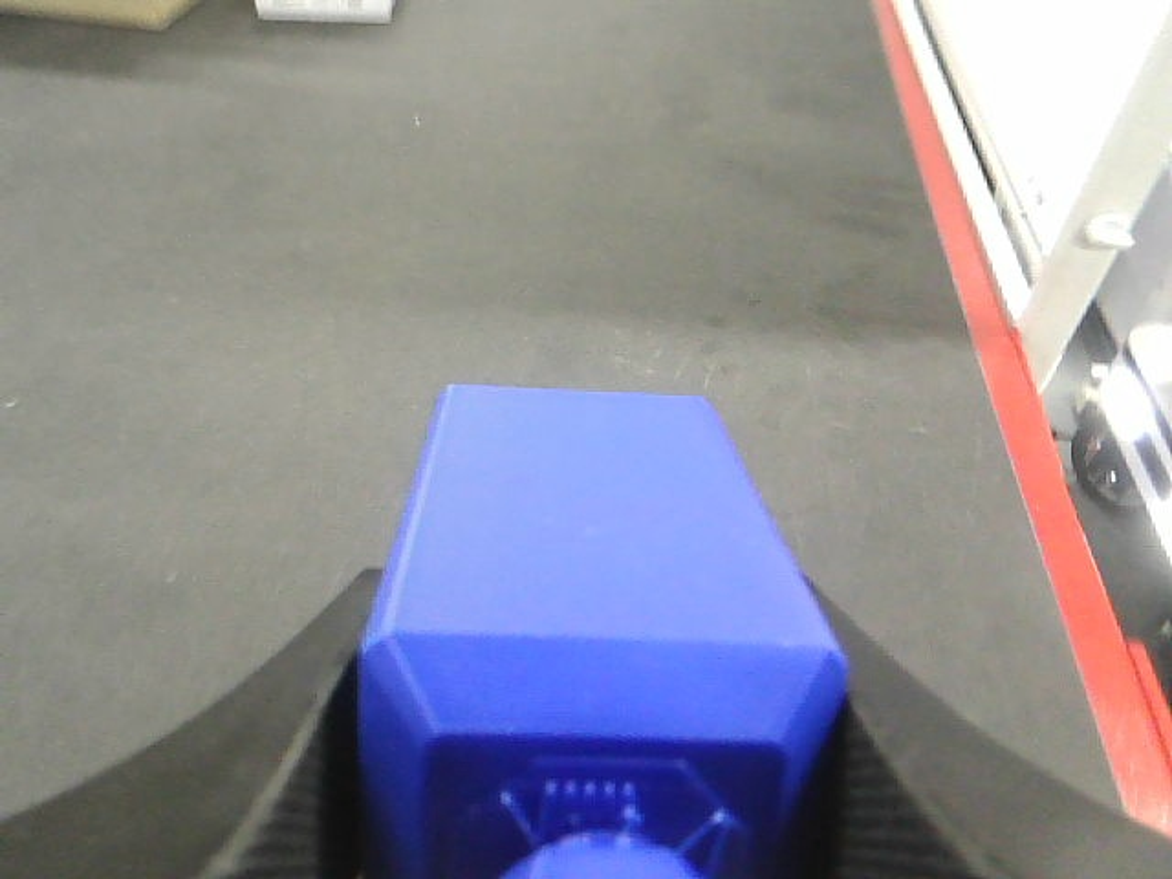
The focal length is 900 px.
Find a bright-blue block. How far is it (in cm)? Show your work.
Location: (599, 651)
Endpoints: (367, 632), (830, 632)
Apparent size = 830 - 367 = 463 px
Real size ~ 4.7 cm
Distance = focal length * real size / apparent size = 900 * 4.7 / 463 = 9.1 cm
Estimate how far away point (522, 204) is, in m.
0.754
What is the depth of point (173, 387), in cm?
57.6
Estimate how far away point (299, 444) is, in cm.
54.8
